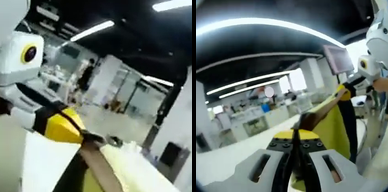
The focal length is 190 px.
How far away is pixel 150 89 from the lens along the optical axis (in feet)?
17.836

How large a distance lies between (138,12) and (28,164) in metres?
3.403

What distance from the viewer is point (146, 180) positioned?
4.251 feet

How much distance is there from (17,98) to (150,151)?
12.083 feet

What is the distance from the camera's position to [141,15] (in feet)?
11.565

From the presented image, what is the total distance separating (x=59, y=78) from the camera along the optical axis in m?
5.935

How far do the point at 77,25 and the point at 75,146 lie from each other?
546.7cm

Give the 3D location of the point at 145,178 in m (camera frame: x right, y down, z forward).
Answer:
(0.354, 0.615, 1.314)

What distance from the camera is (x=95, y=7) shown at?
4.326m

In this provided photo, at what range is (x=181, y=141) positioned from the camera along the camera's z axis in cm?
300.0

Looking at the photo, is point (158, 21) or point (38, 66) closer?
point (38, 66)

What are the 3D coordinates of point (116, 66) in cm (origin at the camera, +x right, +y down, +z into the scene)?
(63.7, -98.3, 641.7)

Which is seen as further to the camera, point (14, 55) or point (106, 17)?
point (106, 17)

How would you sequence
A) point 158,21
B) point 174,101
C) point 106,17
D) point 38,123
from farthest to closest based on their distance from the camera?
point 106,17, point 174,101, point 158,21, point 38,123

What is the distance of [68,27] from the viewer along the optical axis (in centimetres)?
663.4

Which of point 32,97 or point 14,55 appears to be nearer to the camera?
point 14,55

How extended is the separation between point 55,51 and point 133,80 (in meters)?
3.590

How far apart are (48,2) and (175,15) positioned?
406.9 cm

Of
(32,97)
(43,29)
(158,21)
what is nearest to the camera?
(32,97)

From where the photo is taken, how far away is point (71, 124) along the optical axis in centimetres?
23.4

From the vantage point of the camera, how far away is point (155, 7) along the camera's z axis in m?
2.500

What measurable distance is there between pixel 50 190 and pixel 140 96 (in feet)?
16.613

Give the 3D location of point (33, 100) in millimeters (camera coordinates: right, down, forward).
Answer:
(-89, 1, 264)
